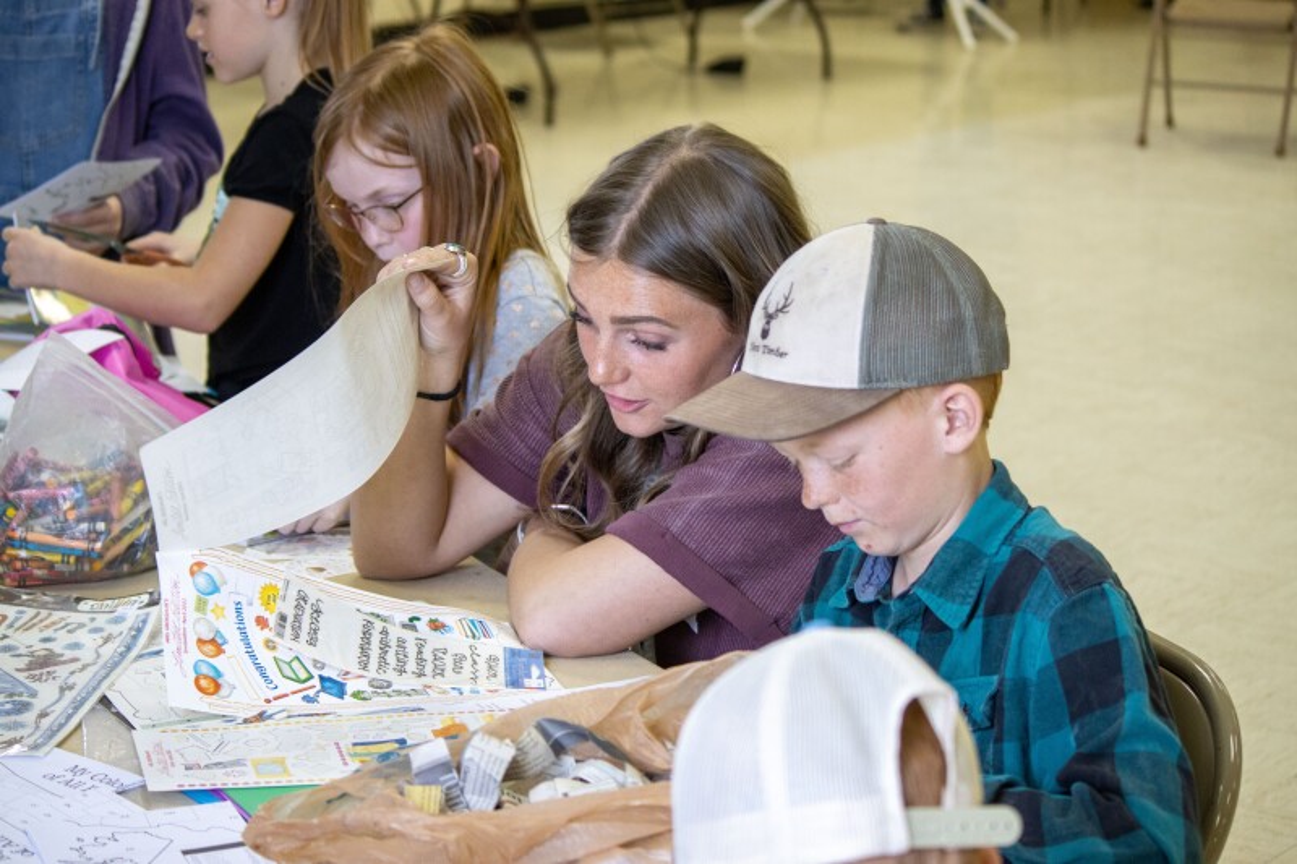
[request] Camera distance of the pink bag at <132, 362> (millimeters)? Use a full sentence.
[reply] From where the picture was taken, the pink bag at <132, 362> is about 2165 millimeters away.
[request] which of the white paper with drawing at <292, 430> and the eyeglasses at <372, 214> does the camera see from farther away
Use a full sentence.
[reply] Of the pair the white paper with drawing at <292, 430> and the eyeglasses at <372, 214>, the one farther out is the eyeglasses.
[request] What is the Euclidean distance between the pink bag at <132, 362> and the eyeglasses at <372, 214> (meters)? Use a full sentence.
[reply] A straight line from the pink bag at <132, 362> to the eyeglasses at <372, 214> would be 0.258 meters long.
